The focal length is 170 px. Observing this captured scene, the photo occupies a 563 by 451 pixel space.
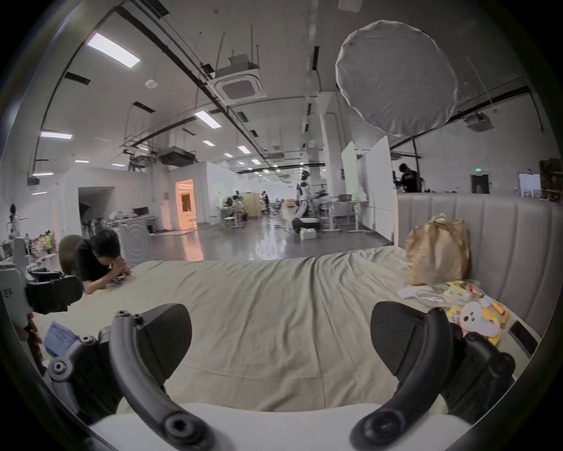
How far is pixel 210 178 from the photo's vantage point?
6684mm

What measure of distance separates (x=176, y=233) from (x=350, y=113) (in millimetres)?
8462

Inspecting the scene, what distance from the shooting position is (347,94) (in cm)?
84.2

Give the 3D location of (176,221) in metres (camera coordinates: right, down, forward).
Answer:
(-4.777, -0.210, 6.596)

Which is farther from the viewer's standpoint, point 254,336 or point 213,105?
point 213,105

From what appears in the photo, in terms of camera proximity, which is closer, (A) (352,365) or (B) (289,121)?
(A) (352,365)

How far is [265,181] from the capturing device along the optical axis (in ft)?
24.308

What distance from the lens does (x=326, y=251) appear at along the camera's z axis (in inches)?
103.84

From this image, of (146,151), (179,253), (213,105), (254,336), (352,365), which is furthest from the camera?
(146,151)

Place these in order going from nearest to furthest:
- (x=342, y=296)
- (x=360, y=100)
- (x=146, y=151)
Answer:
(x=342, y=296)
(x=360, y=100)
(x=146, y=151)

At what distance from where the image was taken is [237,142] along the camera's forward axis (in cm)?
676.7

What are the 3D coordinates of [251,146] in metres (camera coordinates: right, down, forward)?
(-1.418, -3.678, 7.088)

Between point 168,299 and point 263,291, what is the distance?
1.363ft

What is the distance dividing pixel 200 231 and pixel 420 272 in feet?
21.210

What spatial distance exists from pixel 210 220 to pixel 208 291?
6.616 metres

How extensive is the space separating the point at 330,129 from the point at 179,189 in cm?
684.7

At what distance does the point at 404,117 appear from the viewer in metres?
0.759

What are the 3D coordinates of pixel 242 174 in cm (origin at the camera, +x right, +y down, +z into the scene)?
(-187.5, -241.9, 749.4)

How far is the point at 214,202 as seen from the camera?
6.853 m

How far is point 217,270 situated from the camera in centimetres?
88.6

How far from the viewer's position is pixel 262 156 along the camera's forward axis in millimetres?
7312

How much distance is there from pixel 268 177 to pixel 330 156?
307.6cm

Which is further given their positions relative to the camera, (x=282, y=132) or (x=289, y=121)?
(x=282, y=132)
